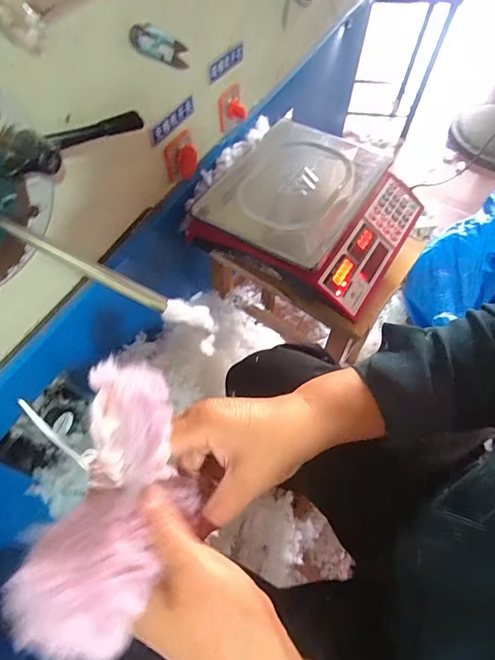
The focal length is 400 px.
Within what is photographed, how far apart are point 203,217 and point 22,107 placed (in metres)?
0.29

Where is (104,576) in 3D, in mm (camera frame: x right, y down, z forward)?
(-68, 117, 189)

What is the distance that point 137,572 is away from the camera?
0.20m

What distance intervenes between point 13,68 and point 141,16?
0.17 meters

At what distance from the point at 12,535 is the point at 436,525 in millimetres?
657

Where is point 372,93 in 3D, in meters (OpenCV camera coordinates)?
(0.525, -0.996, 1.680)

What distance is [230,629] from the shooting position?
19.8 centimetres

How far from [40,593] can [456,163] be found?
1.75 meters

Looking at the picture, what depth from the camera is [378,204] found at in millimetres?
681

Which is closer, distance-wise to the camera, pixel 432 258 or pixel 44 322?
pixel 44 322

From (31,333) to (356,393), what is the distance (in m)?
0.41

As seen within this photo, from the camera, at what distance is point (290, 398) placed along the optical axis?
0.30 metres

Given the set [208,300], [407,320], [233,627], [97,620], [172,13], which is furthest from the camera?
[407,320]

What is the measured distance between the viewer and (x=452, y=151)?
1523 millimetres

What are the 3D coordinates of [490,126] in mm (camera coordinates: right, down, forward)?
(935, -782, 1534)

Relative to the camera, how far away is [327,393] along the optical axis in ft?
0.98

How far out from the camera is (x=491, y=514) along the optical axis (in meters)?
0.21

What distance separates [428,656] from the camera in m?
0.21

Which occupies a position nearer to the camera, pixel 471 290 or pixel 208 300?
pixel 208 300

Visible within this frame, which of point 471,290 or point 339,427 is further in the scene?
point 471,290

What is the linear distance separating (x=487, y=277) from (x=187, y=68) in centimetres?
104.7

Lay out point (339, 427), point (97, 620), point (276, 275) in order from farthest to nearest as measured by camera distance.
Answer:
1. point (276, 275)
2. point (339, 427)
3. point (97, 620)

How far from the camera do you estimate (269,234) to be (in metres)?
0.60
